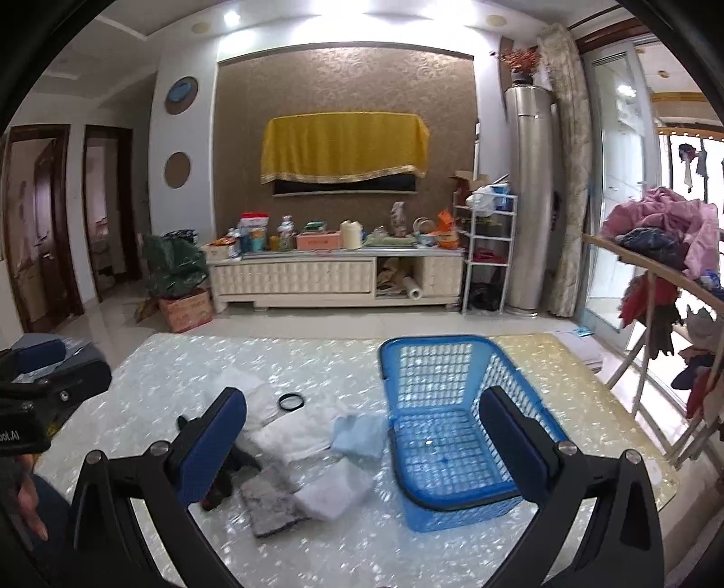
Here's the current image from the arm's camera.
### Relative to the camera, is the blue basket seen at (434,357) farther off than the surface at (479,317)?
No

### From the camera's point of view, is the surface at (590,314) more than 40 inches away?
Yes

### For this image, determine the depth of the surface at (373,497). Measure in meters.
0.293 meters

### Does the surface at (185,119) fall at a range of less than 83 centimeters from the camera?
No

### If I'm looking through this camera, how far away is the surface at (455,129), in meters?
1.680 meters

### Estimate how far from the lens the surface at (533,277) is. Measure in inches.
67.7 inches

